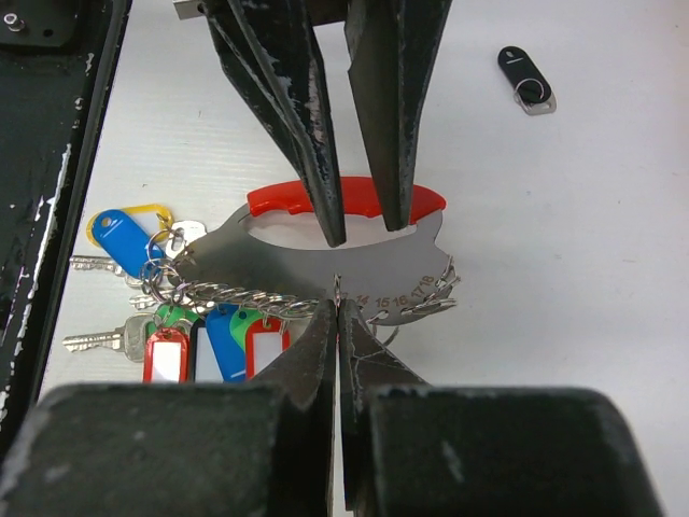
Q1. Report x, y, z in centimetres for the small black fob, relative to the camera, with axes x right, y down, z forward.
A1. (12.2, -12.1, 27.7)

